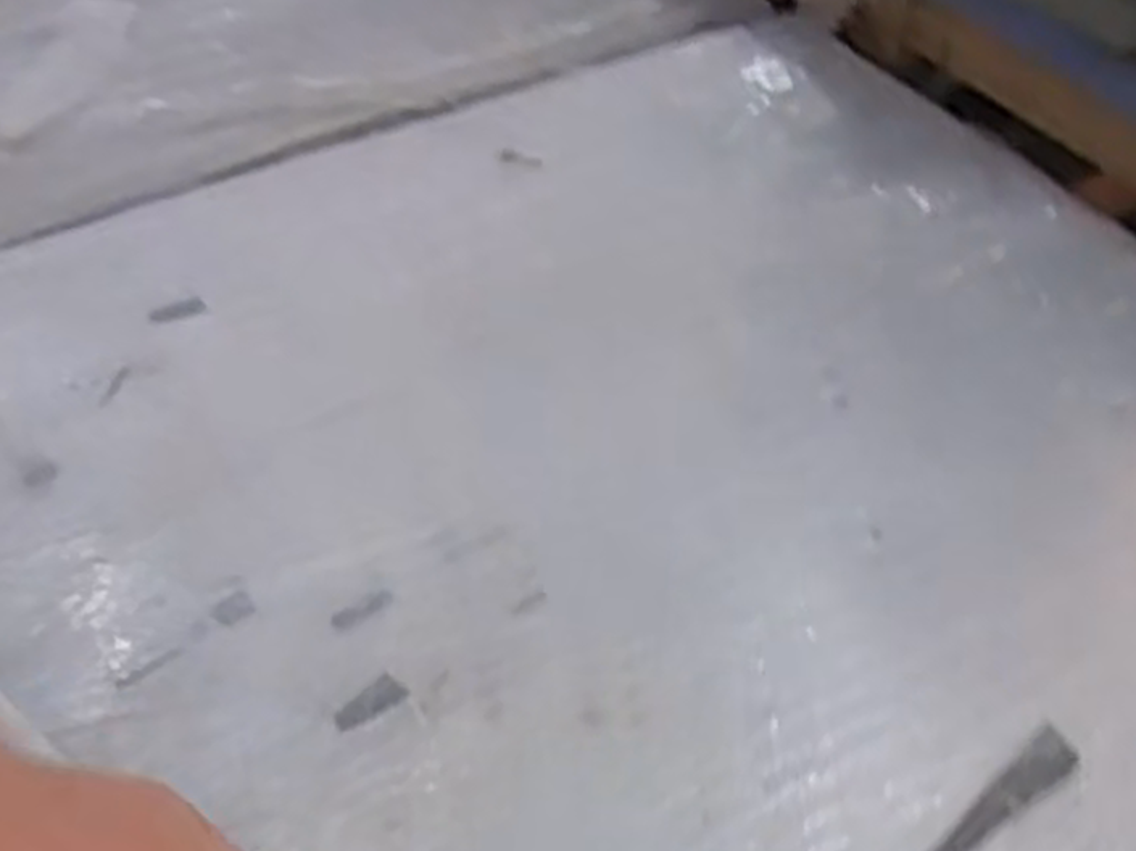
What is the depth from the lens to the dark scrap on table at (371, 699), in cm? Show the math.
Edges: (339, 730), (400, 682)
Physical size across the view ≈ 5.4 cm
Size in pixels = sqrt((400 - 339)^2 + (730 - 682)^2) = 78 px
Focal length ≈ 1290 px
Distance = focal length * physical size / size in pixels = 1290 * 5.4 / 78 = 89.3 cm
